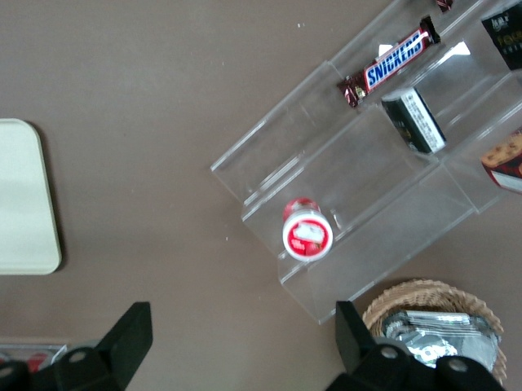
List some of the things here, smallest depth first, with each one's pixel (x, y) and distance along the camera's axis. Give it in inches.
black small box: [405, 108], 13.3 in
red and white bottle: [307, 234], 13.6 in
Snickers candy bar: [357, 85], 16.9 in
silver foil package: [429, 336], 18.3 in
wicker basket: [420, 295], 19.9 in
white plastic tray: [29, 243], 21.5 in
clear plastic tray: [37, 357], 22.9 in

